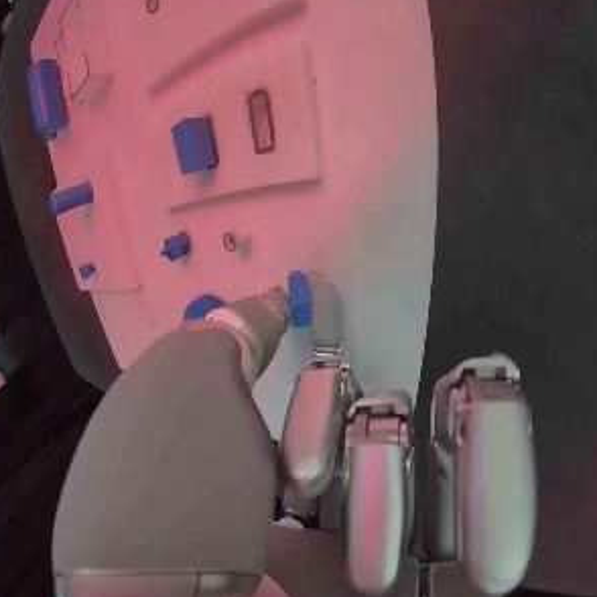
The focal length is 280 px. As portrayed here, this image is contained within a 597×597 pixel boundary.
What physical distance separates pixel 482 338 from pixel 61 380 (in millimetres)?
1413

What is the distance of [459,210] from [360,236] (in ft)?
0.16

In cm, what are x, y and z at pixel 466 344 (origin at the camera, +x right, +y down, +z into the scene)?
(9.1, 1.6, 13.6)

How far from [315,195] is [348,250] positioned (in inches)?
1.11

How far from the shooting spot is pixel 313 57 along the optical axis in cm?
11.6

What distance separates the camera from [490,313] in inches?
4.92

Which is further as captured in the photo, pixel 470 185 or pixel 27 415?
pixel 27 415

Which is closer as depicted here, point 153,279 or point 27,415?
point 153,279

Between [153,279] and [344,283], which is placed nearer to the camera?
[344,283]

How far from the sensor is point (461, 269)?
125mm

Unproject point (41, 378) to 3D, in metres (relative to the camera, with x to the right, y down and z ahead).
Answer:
(-1.071, 0.215, 0.824)

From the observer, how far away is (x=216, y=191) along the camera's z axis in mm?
160

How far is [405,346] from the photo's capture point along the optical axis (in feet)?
0.50

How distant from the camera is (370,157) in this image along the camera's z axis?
12.4cm

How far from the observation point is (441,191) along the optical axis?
0.12 meters

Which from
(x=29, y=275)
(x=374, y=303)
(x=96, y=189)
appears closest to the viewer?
(x=374, y=303)

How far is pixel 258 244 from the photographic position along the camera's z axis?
0.560 feet

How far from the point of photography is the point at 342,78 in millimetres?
116

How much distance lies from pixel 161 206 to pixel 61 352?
1.13 m

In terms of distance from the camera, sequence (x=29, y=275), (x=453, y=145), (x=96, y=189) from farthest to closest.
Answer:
(x=29, y=275)
(x=96, y=189)
(x=453, y=145)

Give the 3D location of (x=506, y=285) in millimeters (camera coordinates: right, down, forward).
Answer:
(102, -10, 117)

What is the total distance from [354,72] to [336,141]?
2.8 centimetres

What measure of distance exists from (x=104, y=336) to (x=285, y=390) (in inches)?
12.28
